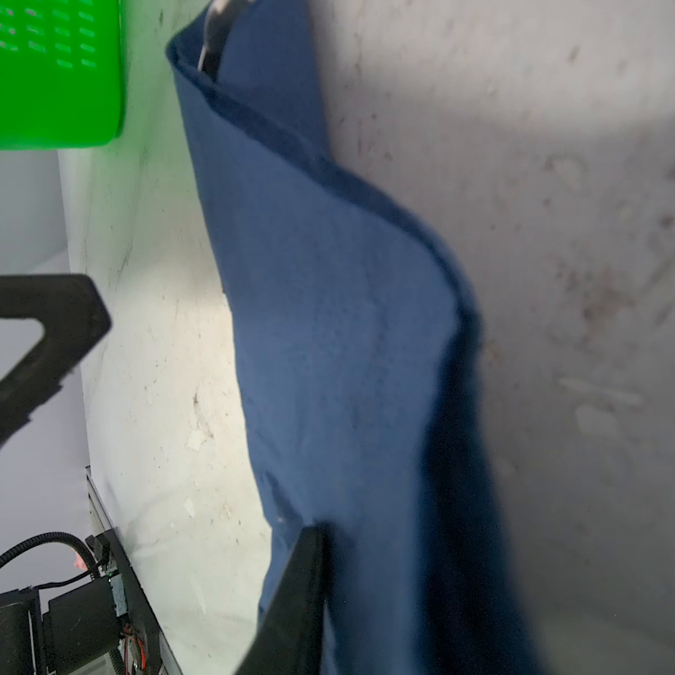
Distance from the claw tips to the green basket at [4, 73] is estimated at 27cm.
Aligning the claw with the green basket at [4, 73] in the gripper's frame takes 17cm to the left and 11cm up.
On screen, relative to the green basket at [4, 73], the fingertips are lower.
